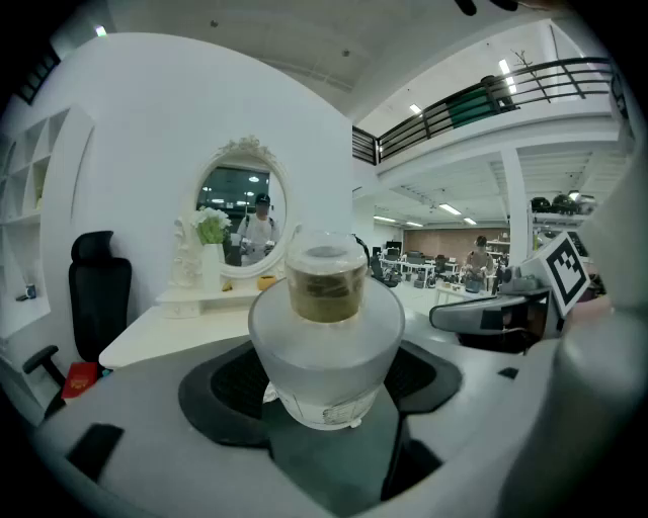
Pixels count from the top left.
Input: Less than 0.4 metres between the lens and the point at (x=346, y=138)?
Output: No
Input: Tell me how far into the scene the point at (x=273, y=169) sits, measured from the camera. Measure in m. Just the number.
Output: 0.70
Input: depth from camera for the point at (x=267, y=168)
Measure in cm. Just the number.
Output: 70
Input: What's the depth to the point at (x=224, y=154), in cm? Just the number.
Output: 56
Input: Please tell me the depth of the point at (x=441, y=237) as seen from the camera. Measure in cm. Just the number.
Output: 492
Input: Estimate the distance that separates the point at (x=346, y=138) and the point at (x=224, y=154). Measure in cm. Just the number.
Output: 83
